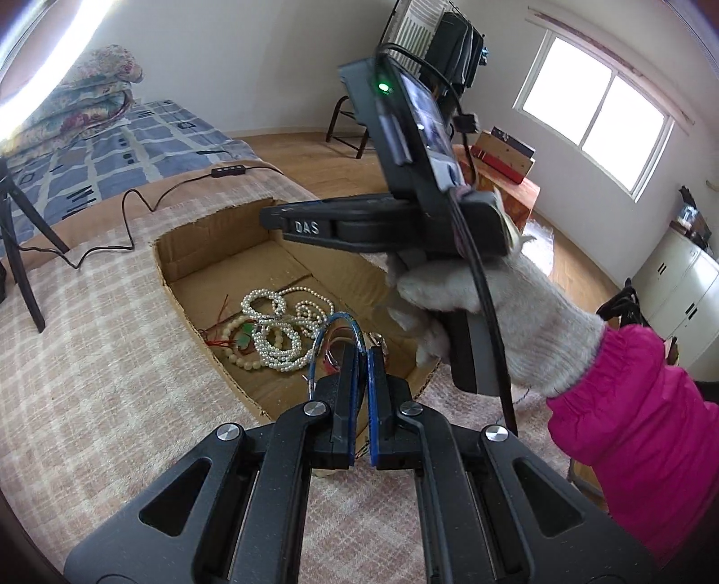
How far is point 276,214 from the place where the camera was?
0.13 meters

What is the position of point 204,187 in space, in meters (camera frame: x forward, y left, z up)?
(0.396, 0.265, 0.163)

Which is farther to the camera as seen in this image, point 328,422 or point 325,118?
point 325,118

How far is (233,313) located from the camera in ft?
0.82

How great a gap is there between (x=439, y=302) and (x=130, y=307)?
0.29 metres

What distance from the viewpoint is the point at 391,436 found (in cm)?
7.0

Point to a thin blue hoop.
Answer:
[342, 321]

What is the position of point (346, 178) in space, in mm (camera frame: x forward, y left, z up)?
(1388, 76, 552)

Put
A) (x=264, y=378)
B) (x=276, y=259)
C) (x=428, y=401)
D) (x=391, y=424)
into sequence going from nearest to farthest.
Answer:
(x=391, y=424), (x=264, y=378), (x=428, y=401), (x=276, y=259)

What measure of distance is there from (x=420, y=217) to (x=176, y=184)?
0.46 metres

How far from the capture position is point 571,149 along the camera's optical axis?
81.75 inches

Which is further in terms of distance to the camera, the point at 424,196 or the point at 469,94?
the point at 469,94

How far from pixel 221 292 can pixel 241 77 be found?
1.59 metres

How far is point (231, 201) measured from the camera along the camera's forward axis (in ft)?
1.27

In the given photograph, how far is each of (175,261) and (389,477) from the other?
0.29m

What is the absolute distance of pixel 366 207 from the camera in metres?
0.11

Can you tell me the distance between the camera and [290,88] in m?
1.44

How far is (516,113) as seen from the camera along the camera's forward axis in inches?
88.28
